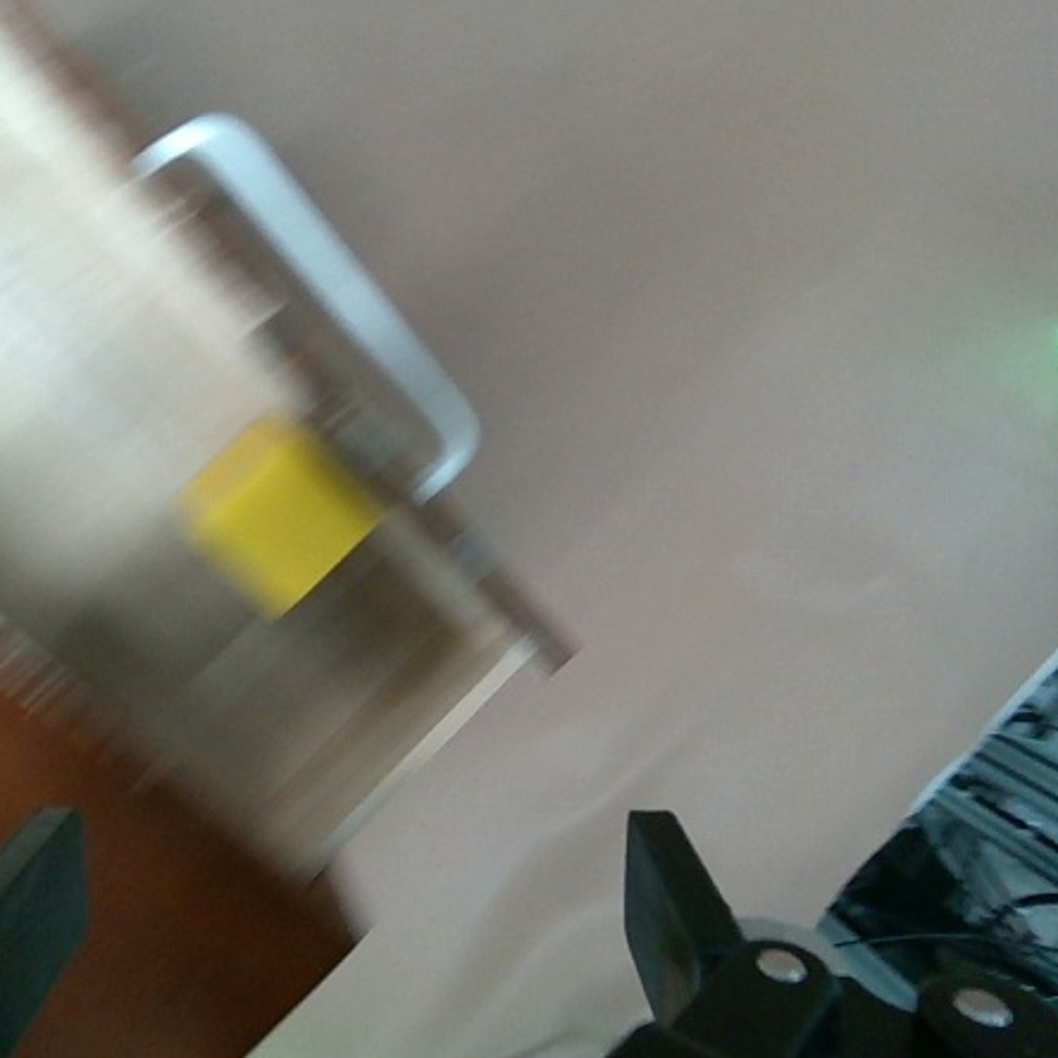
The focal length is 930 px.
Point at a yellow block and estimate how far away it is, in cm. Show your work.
Location: (272, 515)
Edge pixels: (219, 455), (332, 568)
Size in the image = √((332 - 219)² + (568 - 455)²) = 160 px
Actual size ≈ 6.6 cm
Distance = focal length · actual size / size in the image = 930 · 6.6 / 160 = 38.4 cm
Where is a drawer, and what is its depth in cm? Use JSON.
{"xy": [3, 463], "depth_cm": 36.3}
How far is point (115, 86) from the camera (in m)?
0.433
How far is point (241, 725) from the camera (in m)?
0.432
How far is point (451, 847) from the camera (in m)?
0.614
